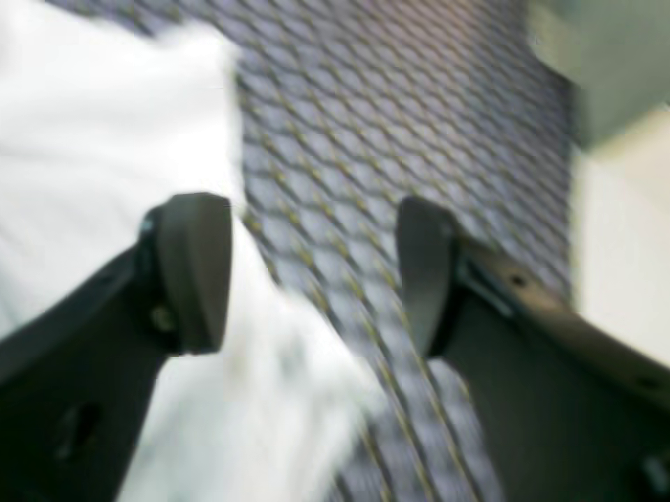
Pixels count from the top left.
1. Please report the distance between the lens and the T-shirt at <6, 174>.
19.4 cm, roughly.
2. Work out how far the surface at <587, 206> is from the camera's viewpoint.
38.7 cm.
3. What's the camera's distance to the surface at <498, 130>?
Roughly 37.3 cm.
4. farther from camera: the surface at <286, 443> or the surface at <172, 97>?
The surface at <172, 97>.
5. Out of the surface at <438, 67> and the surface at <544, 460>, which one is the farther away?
My answer is the surface at <438, 67>.
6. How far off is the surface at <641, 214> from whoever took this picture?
Around 42.7 cm.
